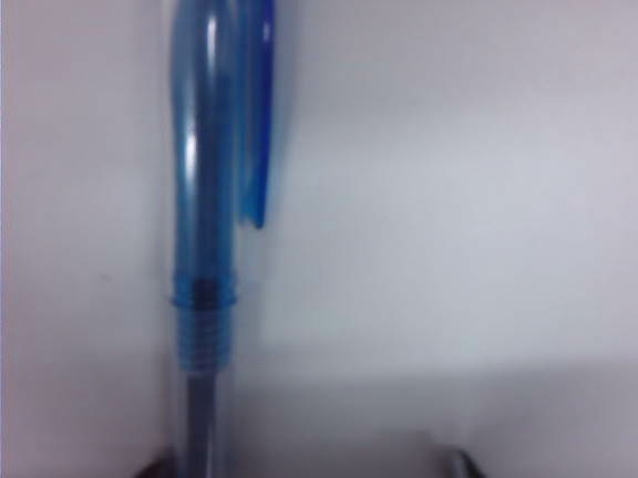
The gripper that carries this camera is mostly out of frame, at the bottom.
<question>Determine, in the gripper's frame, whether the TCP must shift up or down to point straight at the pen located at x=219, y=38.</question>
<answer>up</answer>
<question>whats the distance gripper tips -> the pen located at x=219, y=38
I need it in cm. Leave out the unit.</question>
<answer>7.5</answer>
